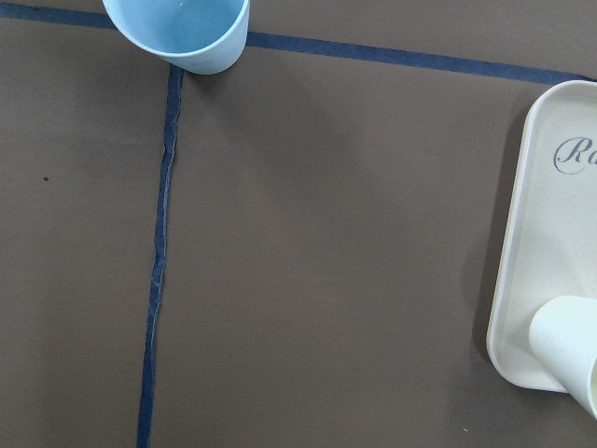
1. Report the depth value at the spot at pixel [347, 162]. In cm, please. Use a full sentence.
Along the camera's viewing axis, the spot at pixel [347, 162] is 30.8 cm out.
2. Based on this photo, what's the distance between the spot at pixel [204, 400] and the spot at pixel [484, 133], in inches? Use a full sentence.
The distance of the spot at pixel [204, 400] from the spot at pixel [484, 133] is about 11.1 in.
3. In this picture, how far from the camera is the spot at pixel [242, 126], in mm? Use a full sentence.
The range from the camera to the spot at pixel [242, 126] is 305 mm.
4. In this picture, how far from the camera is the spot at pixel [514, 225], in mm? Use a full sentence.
The spot at pixel [514, 225] lies at roughly 310 mm from the camera.
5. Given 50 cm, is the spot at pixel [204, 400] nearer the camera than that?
yes
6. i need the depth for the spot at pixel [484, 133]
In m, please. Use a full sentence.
In camera coordinates, the spot at pixel [484, 133] has a depth of 0.309 m.
